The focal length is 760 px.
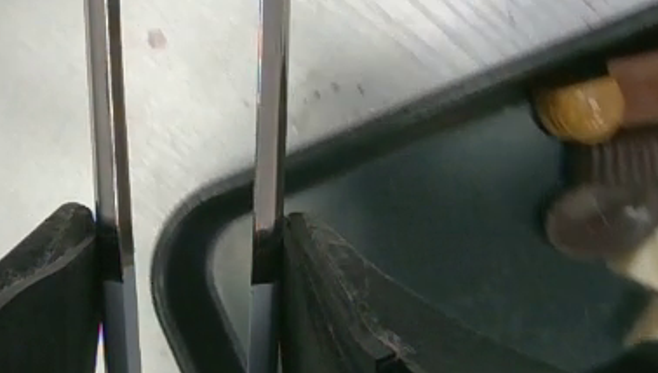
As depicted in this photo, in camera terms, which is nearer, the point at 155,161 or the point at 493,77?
the point at 493,77

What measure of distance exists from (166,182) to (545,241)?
137 millimetres

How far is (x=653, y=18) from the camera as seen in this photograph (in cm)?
24.2

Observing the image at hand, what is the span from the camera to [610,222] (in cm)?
25.6

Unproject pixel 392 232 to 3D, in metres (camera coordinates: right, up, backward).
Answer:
(0.022, -0.016, -0.280)

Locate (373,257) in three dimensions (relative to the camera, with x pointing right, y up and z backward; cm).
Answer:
(1.5, -2.5, -28.2)

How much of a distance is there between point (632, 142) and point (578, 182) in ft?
0.07

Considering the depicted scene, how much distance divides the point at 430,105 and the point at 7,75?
16.1 centimetres

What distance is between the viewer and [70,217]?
0.403 ft

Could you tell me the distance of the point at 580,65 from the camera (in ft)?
0.82

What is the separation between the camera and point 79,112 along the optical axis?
0.28m

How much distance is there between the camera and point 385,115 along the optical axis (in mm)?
257

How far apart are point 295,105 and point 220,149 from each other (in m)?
0.03

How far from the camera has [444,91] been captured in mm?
255

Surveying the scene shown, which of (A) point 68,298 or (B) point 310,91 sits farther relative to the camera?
(B) point 310,91

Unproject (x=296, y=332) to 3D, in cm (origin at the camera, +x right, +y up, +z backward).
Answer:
(-0.4, -1.6, -8.6)

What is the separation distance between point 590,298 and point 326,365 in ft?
0.73

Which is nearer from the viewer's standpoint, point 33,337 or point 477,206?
point 33,337

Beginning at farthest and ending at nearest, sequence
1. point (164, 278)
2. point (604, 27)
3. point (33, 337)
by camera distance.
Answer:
1. point (164, 278)
2. point (604, 27)
3. point (33, 337)

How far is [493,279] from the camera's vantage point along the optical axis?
0.28 metres

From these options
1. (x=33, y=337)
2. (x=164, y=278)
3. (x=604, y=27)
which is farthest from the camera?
(x=164, y=278)

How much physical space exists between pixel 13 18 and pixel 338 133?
0.440 ft

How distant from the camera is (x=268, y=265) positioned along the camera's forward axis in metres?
0.11
